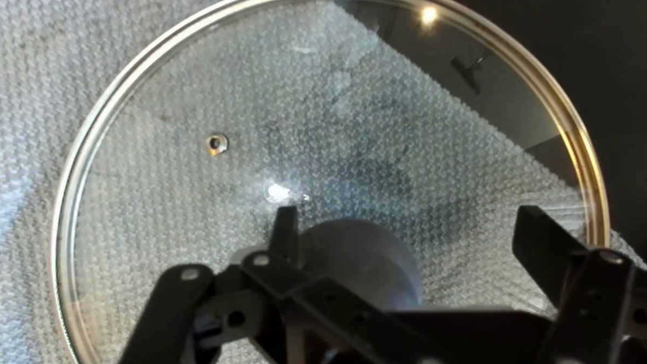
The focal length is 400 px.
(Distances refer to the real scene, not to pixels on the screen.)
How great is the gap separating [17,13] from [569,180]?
0.901 feet

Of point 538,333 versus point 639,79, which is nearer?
point 538,333

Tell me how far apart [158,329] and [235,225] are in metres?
0.11

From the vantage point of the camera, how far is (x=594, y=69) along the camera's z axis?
192 mm

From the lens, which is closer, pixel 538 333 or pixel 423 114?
pixel 538 333

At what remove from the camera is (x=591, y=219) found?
0.645ft

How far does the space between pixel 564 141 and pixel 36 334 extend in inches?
11.01

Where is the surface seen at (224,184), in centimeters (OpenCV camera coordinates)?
(-4.8, 0.1, 19.5)

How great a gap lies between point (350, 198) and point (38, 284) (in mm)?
159

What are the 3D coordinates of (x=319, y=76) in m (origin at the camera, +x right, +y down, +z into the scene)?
(-0.002, -0.050, 0.191)

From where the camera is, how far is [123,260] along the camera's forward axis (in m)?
0.20

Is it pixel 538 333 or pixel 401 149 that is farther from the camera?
pixel 401 149

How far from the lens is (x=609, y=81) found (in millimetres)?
192

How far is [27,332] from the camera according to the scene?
20.1cm

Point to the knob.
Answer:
[365,264]

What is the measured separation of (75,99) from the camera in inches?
7.47

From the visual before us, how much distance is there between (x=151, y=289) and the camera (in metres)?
0.20

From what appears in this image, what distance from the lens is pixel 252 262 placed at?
0.12m
